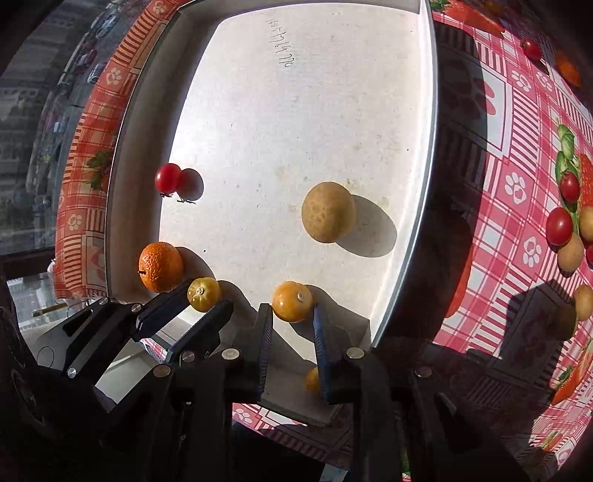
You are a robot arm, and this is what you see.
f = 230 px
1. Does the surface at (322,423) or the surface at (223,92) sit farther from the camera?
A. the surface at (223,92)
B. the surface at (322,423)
A
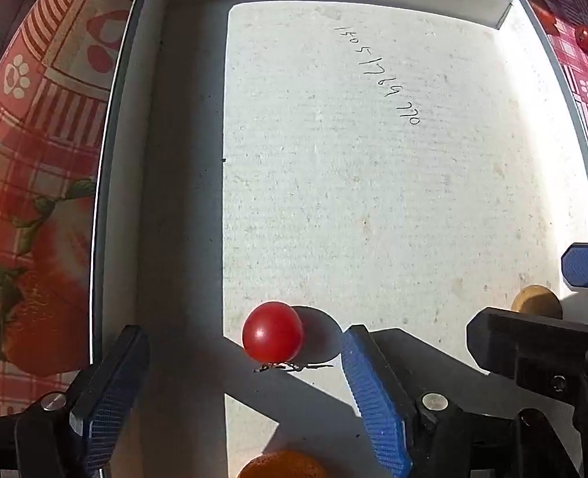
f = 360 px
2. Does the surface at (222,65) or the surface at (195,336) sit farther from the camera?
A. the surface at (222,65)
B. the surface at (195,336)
A
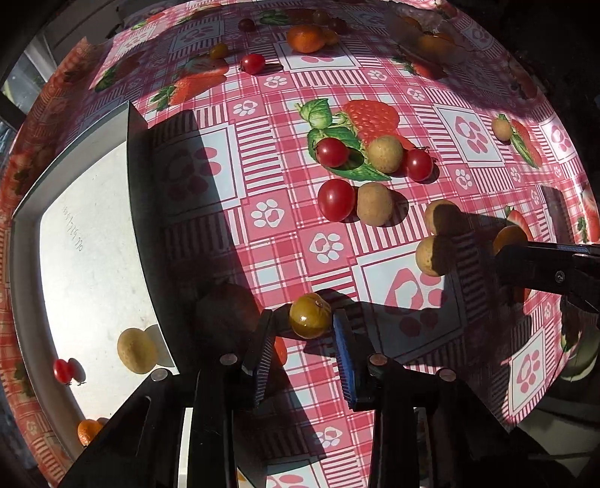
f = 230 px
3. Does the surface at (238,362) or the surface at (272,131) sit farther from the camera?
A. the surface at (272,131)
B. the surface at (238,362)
A
